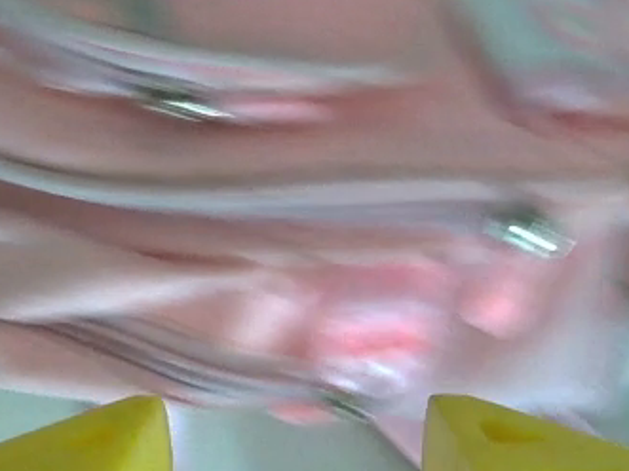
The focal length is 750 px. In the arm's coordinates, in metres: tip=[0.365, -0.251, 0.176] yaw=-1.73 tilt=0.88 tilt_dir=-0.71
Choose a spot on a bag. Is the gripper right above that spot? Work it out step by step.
Bag: at (86, 76)
Spot straight below the gripper: (53, 399)
Gap right in the picture ~ -0.009 m, after correcting for the viewing angle (in raw pixels, the point is right of the landing spot)
Gap up in the picture ~ 0.070 m
Picture right, in the arm's axes = (cos(yaw), sin(yaw)) = (cos(-1.73), sin(-1.73)) = (-0.159, -0.987)
Picture up, in the arm's axes = (-sin(yaw), cos(yaw)) = (0.987, -0.159)
Move = gap right * picture right + gap up * picture up = -0.009 * (-0.159, -0.987) + 0.070 * (0.987, -0.159) = (0.071, -0.002) m
New position = tip + move = (0.365, -0.251) + (0.071, -0.002) = (0.436, -0.253) m
Length of the move = sqrt(0.071**2 + (-0.002)**2) = 0.071 m
Lined up (within 0.02 m)? 0.071 >= 0.02, so no
